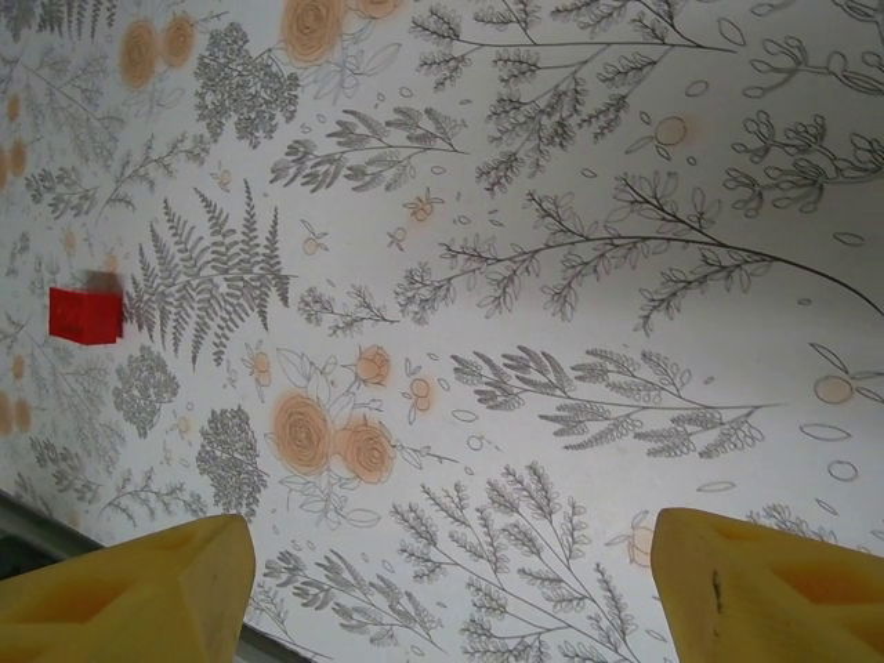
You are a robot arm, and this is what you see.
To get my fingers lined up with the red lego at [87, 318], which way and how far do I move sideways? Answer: Left 21.8 centimeters.
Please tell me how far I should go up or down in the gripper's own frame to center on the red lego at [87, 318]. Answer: Down 5.9 centimeters.
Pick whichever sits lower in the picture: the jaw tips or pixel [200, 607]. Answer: Pixel [200, 607].
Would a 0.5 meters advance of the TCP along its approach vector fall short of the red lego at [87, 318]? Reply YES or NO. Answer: NO.
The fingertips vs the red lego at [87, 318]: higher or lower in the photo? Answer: Lower.
